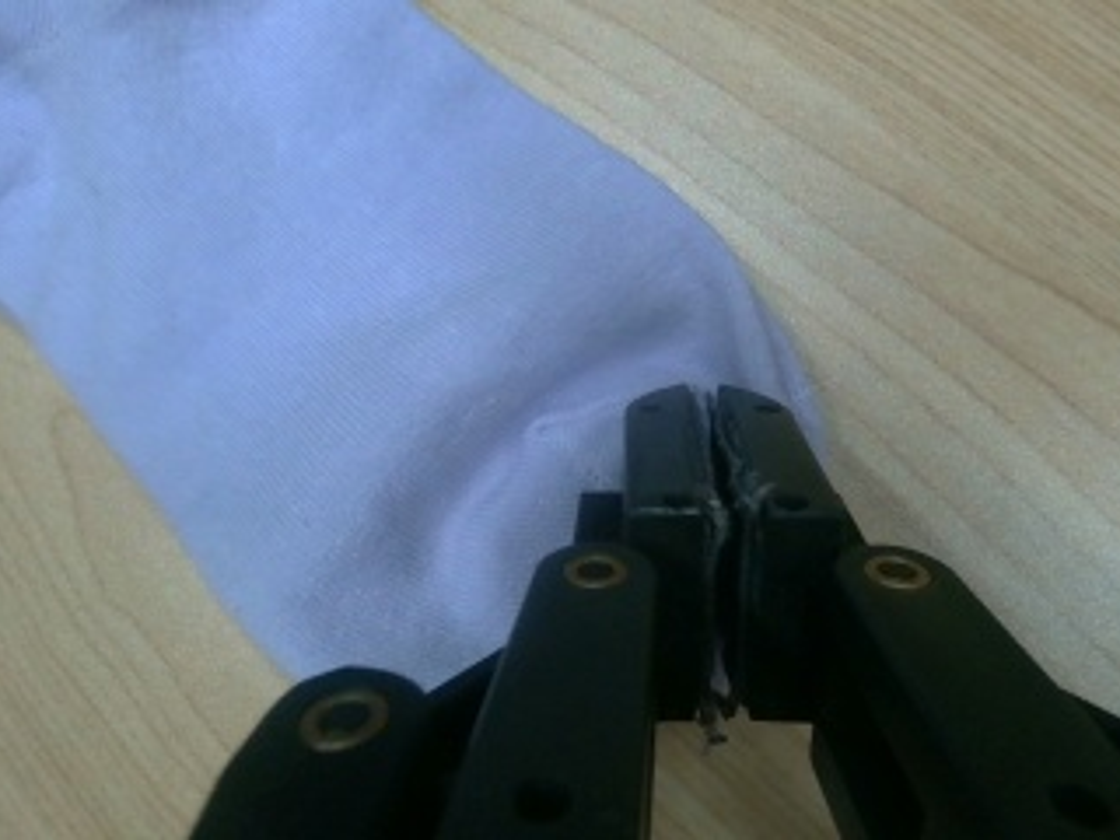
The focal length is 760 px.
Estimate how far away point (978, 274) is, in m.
0.121
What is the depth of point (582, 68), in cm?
13.5
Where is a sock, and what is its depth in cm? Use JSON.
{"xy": [351, 285], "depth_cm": 10.9}
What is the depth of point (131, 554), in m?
0.120
